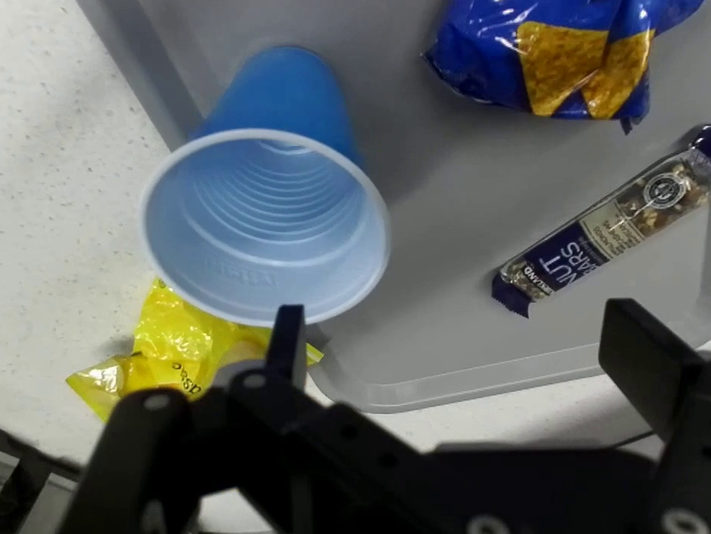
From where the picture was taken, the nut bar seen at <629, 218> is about 32 cm away.
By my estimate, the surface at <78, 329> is 41 cm from the camera.
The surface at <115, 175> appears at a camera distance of 32 cm.
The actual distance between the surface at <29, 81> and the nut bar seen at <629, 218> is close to 34 cm.
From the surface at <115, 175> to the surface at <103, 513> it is 28 cm.
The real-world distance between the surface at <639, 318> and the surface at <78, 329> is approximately 39 cm.
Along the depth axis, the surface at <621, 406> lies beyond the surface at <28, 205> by 14 cm.
